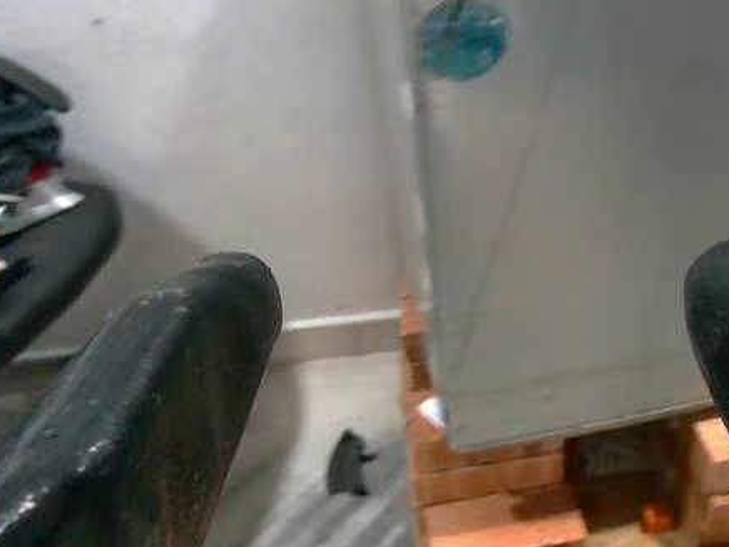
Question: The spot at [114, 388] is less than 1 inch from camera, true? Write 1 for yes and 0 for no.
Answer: 0

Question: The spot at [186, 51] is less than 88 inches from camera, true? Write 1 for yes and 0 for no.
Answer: 1

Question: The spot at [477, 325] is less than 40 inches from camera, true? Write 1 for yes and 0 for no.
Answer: 1

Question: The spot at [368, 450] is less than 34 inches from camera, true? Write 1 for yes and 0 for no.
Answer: 0

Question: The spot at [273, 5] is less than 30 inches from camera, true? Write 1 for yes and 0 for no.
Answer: 0

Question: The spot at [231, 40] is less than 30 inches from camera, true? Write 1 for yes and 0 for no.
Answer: 0

